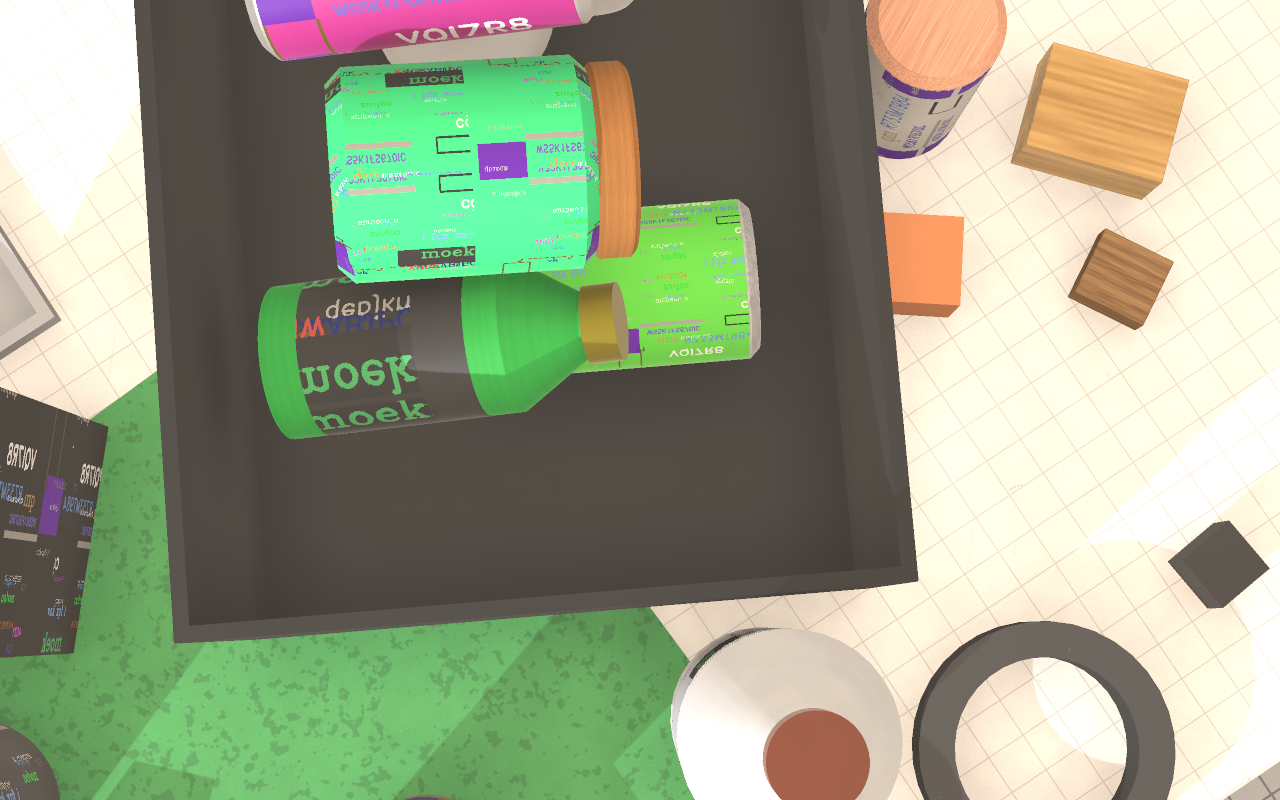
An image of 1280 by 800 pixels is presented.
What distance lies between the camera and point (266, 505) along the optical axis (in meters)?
0.951

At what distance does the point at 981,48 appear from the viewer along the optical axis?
33.02 inches

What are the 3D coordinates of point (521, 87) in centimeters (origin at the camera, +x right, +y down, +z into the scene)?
(-4.2, -11.1, 79.9)

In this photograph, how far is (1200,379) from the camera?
961 mm

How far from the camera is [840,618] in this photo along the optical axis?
951 mm

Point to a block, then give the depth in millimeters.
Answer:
(1120, 279), 948 millimeters

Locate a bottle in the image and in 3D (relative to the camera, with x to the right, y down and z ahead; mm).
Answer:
(427, 348), at (-79, -19, 837)

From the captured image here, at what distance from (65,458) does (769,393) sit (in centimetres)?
29.2

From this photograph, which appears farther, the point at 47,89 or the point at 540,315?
the point at 47,89

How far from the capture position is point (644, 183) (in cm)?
96.5

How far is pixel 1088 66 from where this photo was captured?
935mm

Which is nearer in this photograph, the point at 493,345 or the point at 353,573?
the point at 493,345

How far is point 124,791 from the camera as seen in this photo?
942mm

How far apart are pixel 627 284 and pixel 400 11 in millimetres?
155

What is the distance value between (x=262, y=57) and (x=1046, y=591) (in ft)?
1.336

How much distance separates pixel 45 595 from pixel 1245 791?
1178 millimetres

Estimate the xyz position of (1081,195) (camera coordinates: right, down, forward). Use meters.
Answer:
(0.191, -0.088, 0.969)

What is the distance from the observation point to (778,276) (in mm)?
961
